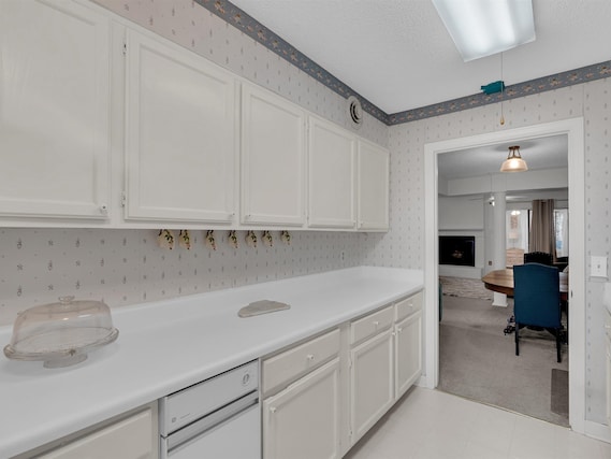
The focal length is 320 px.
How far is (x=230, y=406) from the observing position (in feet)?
3.71

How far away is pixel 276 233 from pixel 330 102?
112 cm

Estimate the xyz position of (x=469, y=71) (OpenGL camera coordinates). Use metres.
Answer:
(1.18, 1.13, -2.29)

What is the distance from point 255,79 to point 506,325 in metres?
4.74

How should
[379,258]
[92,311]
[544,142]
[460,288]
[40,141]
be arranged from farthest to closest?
[460,288]
[544,142]
[379,258]
[92,311]
[40,141]

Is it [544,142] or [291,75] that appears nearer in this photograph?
[291,75]

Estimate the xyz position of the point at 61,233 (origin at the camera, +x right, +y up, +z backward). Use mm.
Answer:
(-934, -16, -1242)

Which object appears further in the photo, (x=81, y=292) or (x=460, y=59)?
(x=460, y=59)

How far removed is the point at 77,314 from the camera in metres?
1.12

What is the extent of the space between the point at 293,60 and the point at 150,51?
1130 millimetres

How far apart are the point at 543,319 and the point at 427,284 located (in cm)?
171

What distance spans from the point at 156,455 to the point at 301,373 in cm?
65

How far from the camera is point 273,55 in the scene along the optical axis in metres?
2.01

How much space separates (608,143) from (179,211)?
2.68 metres

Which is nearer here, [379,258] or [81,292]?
[81,292]

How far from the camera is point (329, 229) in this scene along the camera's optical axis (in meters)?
2.15

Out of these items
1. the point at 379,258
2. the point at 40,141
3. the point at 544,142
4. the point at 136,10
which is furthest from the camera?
the point at 544,142

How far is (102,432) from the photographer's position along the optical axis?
0.83 m

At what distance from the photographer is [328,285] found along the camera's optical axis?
2.58 m

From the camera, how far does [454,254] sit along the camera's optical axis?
26.1 feet

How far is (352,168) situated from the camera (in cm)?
238

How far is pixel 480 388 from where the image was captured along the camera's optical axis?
274cm

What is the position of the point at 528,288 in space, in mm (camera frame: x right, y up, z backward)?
(2471, -652, -3510)
